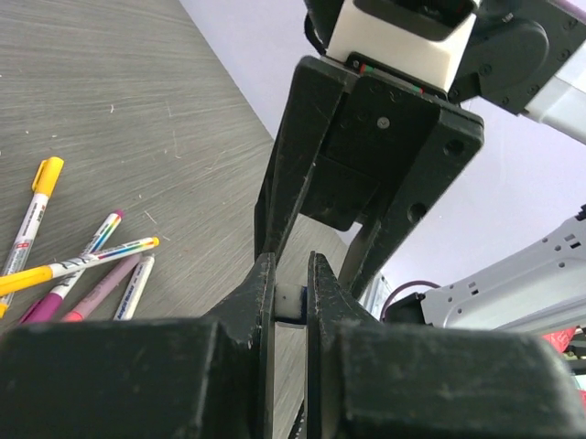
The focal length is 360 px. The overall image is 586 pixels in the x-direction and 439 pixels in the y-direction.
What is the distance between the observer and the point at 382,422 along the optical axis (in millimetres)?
29

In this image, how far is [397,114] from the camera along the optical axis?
15.5 cm

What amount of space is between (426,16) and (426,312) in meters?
0.368

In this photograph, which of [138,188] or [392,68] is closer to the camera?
[392,68]

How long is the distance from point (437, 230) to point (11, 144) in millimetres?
678

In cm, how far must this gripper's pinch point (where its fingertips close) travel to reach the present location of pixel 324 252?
49.0

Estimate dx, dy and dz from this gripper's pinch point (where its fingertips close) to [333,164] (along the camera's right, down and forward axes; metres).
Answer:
(0.022, -0.045, 0.030)

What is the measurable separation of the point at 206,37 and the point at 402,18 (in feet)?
2.109

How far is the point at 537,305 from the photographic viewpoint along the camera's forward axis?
0.365 meters

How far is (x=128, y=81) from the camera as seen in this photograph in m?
0.439

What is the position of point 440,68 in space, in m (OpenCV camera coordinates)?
(0.063, -0.066, 0.152)

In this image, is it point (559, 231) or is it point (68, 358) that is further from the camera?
point (559, 231)

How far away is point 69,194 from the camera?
0.308 m

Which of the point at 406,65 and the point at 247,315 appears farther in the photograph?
the point at 406,65

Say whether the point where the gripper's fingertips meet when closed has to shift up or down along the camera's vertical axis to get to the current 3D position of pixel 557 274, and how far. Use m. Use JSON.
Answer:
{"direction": "down", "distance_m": 0.036}

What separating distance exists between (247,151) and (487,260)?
1.675 feet

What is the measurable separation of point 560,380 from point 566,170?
0.723 m

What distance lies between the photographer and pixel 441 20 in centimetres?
13.6

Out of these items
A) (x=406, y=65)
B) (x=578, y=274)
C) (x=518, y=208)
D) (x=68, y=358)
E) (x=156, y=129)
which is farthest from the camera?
(x=518, y=208)

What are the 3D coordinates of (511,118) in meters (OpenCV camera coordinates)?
(0.369, -0.173, 0.599)

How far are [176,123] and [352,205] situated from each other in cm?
35.7

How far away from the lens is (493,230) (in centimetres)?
67.9

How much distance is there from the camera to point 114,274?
294 mm

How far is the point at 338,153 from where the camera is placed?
174 millimetres

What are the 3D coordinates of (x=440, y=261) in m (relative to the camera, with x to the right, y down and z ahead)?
(0.305, 0.083, 0.738)

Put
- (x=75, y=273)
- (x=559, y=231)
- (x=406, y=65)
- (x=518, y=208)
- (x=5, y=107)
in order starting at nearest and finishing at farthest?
(x=406, y=65) → (x=75, y=273) → (x=5, y=107) → (x=559, y=231) → (x=518, y=208)

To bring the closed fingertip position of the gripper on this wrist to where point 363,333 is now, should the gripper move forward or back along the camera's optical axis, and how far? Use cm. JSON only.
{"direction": "back", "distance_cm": 11.5}
